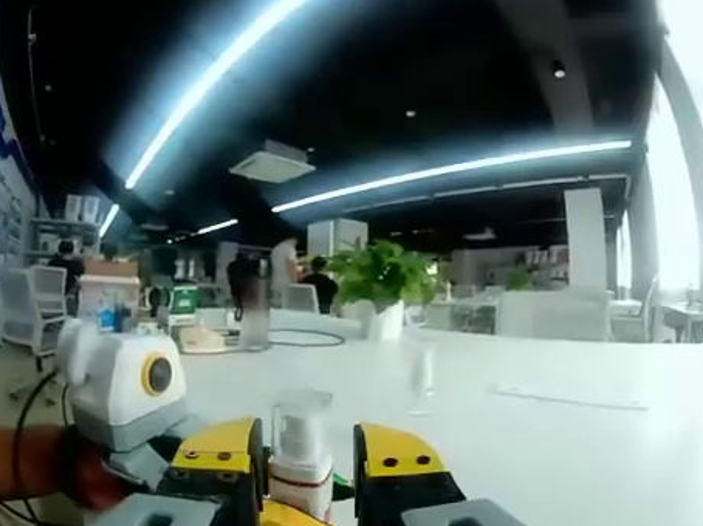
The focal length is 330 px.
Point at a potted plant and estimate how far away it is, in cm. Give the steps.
Position in the image: (386, 276)
Edge pixels: (338, 301), (430, 279)
Span in pixels = sqrt((430 - 338)^2 + (301 - 279)^2) = 95 px
Actual span: about 28.7 cm
Depth = focal length * actual span / span in pixels = 330 * 28.7 / 95 = 99.7 cm
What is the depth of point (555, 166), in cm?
360.3
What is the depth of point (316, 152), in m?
3.93
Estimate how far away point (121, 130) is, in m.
3.29
